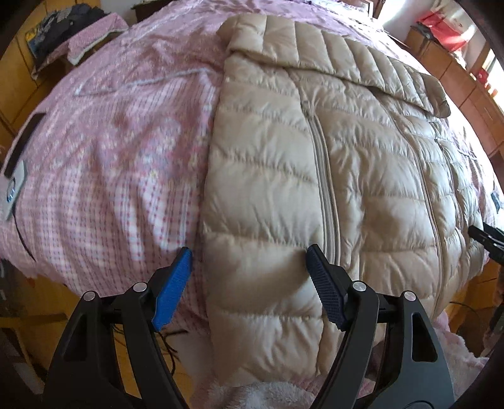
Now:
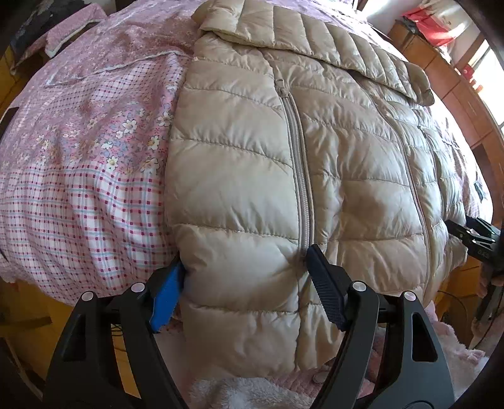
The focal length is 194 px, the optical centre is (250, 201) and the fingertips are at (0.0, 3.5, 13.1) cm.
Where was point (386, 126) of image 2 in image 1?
[403, 142]
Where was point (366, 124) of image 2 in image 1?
[385, 143]
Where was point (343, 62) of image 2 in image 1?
[363, 78]
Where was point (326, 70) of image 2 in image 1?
[348, 89]
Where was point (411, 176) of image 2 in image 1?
[426, 191]
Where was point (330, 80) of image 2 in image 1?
[351, 99]
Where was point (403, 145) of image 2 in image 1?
[419, 161]
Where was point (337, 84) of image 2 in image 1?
[358, 103]
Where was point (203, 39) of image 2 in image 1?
[231, 59]
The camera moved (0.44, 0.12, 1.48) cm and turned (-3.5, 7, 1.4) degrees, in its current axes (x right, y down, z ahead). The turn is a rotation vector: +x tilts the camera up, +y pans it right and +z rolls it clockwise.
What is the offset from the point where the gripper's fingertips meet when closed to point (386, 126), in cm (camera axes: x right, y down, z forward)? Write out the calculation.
Same point in image 1: (403, 142)
Lens distortion: too large to triangulate
Estimated depth ≈ 15.4 cm
Right of the camera ≈ 14.3 cm
Down from the camera ≈ -7.9 cm
Offset = (right, down, depth) - fingertips = (14.3, -7.9, 15.4) - (0.0, 3.5, 13.1) = (14.3, -11.4, 2.3) cm
Is that point where the fingertips would close? no
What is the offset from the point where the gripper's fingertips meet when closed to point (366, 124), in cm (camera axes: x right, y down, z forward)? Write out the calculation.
Same point in image 1: (385, 143)
Lens distortion: too large to triangulate
Estimated depth ≈ 14.2 cm
Right of the camera ≈ 10.5 cm
Down from the camera ≈ -7.0 cm
Offset = (right, down, depth) - fingertips = (10.5, -7.0, 14.2) - (0.0, 3.5, 13.1) = (10.5, -10.5, 1.1) cm
Is that point where the fingertips would close? no
